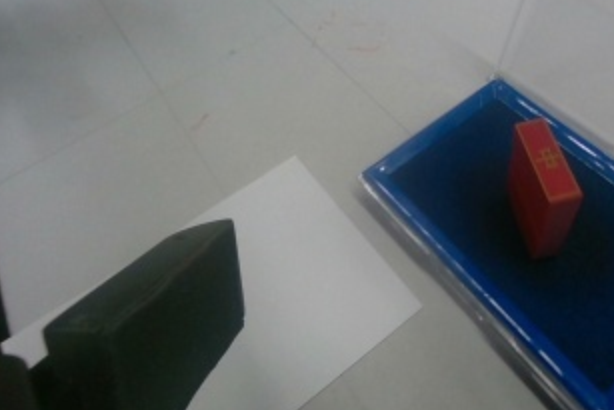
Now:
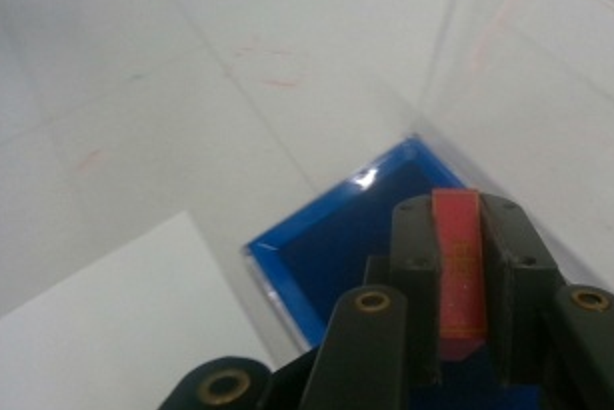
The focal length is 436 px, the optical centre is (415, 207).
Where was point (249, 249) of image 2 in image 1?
[364, 176]
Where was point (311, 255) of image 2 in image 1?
[419, 177]
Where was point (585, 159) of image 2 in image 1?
out of view
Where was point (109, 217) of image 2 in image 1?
[227, 166]
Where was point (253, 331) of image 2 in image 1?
[372, 247]
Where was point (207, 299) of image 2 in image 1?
[325, 225]
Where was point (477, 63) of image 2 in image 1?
[539, 20]
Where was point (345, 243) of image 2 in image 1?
[448, 166]
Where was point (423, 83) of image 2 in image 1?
[491, 40]
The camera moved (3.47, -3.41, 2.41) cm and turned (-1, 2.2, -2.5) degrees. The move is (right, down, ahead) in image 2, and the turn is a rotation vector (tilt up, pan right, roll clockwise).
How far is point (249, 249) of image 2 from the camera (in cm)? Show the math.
In image 1: (364, 176)
Lens distortion: small
Without the rotation = (364, 176) rotated by (1, -2.2, 2.5) degrees = (348, 166)
Disparity in x = 348 - 249 = 99 px
Pixels from centre = 348 - 415 = -67 px
Depth = (focal length * move right - pixels from centre * move ahead) / disparity = (436 * 3.47 - (-67) * 2.41) / 99 = (1512.92 - (-161.47)) / 99 = 1674.39 / 99 = 16.9 cm
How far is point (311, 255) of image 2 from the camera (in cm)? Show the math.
In image 1: (419, 177)
Lens distortion: small
Without the rotation = (419, 177) rotated by (1, -2.2, 2.5) degrees = (404, 169)
Disparity in x = 404 - 311 = 93 px
Pixels from centre = 404 - 415 = -11 px
Depth = (focal length * move right - pixels from centre * move ahead) / disparity = (436 * 3.47 - (-11) * 2.41) / 93 = (1512.92 - (-26.51)) / 93 = 1539.43 / 93 = 16.6 cm
